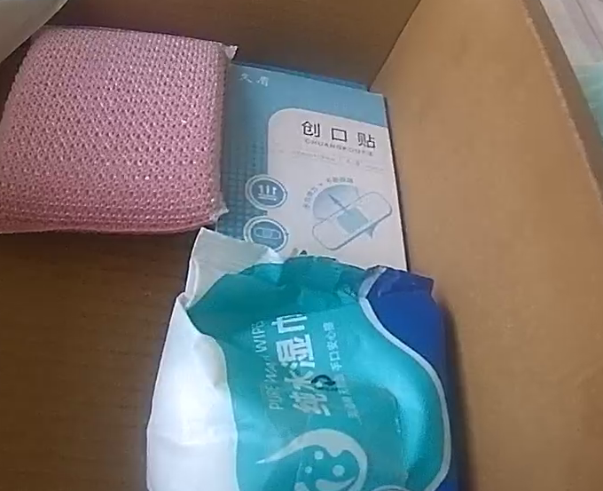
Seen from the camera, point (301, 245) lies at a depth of 23.5 centimeters.
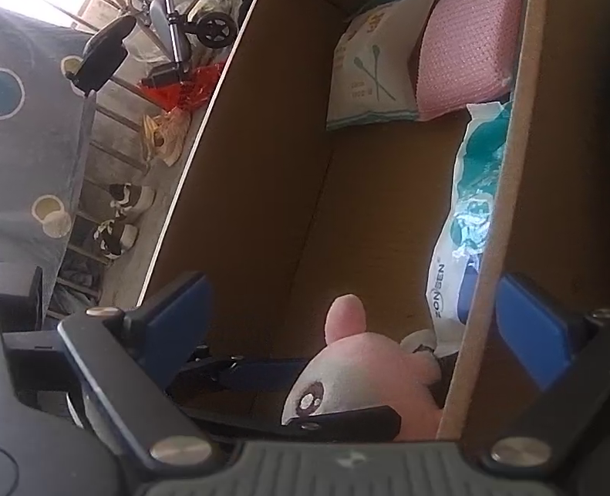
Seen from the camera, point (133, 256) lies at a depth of 223.1 centimeters.
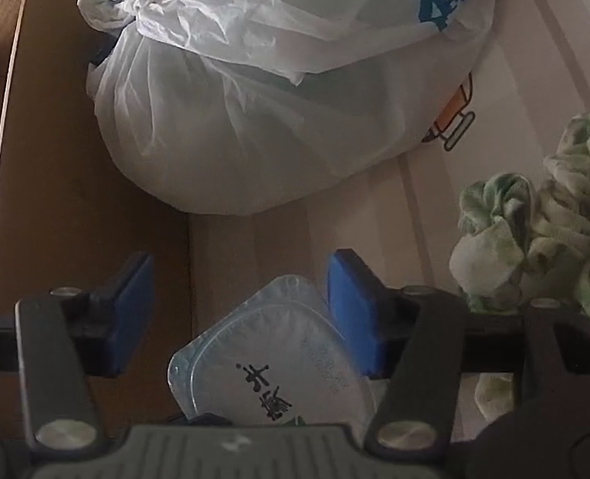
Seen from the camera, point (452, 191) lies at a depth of 21.3 centimeters.
